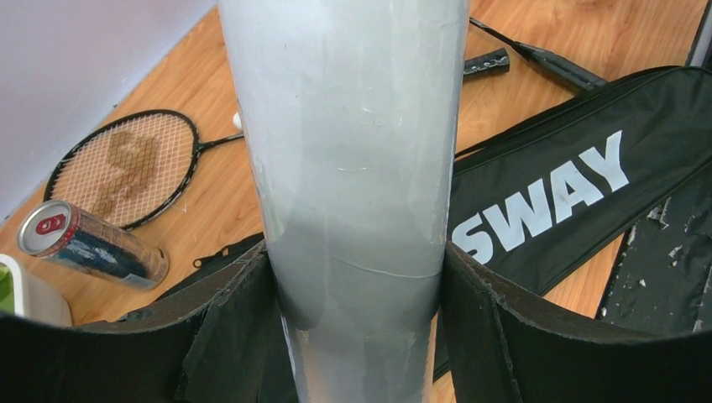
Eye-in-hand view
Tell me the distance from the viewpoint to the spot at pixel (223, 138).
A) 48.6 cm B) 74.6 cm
A) 48.6 cm
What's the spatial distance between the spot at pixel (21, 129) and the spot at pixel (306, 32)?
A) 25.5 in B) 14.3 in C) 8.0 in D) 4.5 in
A) 25.5 in
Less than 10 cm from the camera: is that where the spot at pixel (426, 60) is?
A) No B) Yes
B) Yes
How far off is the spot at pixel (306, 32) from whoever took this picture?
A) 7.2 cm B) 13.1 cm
A) 7.2 cm
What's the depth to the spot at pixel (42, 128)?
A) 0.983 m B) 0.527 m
B) 0.527 m
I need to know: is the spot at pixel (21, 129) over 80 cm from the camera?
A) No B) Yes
A) No
